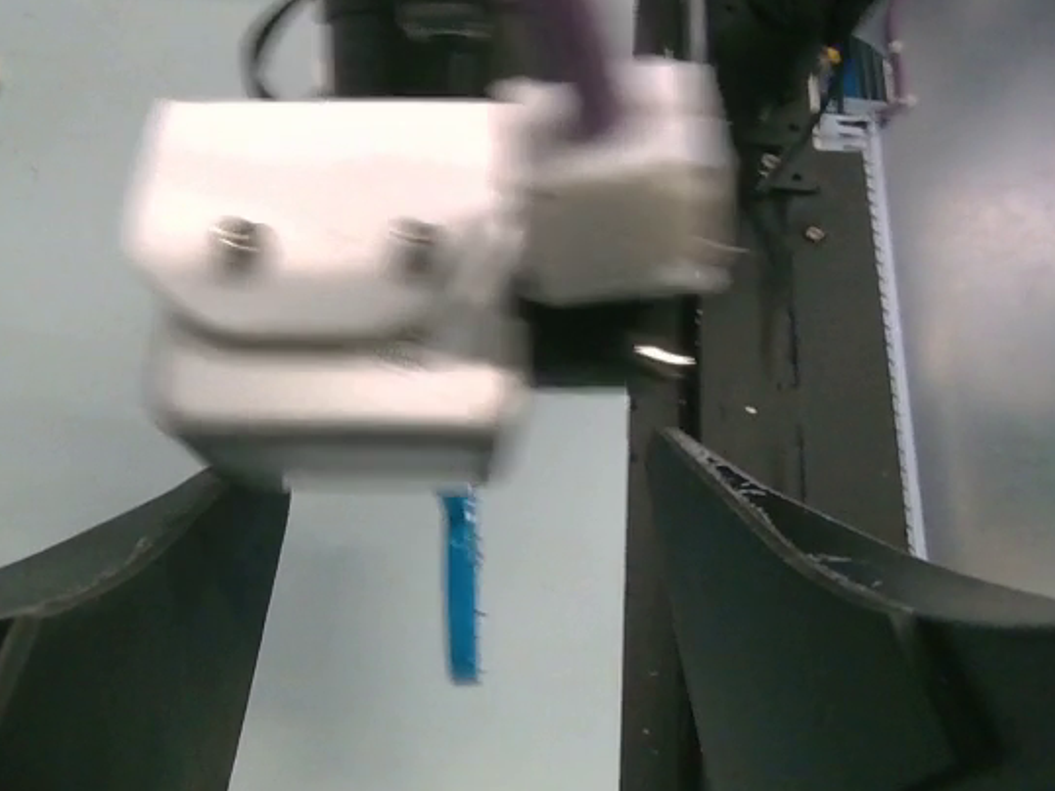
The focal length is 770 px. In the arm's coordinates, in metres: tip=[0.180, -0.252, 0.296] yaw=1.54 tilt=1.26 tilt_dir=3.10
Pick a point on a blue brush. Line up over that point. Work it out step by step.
Blue brush: at (457, 570)
Spot straight below the gripper: (465, 437)
Offset right in the picture ~ -0.001 m
Offset up in the picture ~ -0.017 m
Picture right, in the arm's axes = (cos(yaw), sin(yaw)) = (cos(1.54), sin(1.54)) = (0.031, 1.000)
Picture up, in the arm's axes = (-sin(yaw), cos(yaw)) = (-1.000, 0.031)
Move = offset right * picture right + offset up * picture up = -0.001 * (0.031, 1.000) + (-0.017) * (-1.000, 0.031) = (0.017, -0.002) m
New position = tip + move = (0.180, -0.252) + (0.017, -0.002) = (0.197, -0.254) m
Distance to move = sqrt(0.017**2 + (-0.002)**2) = 0.017 m
Lined up already (within 0.02 m)? 0.017 < 0.02, so yes
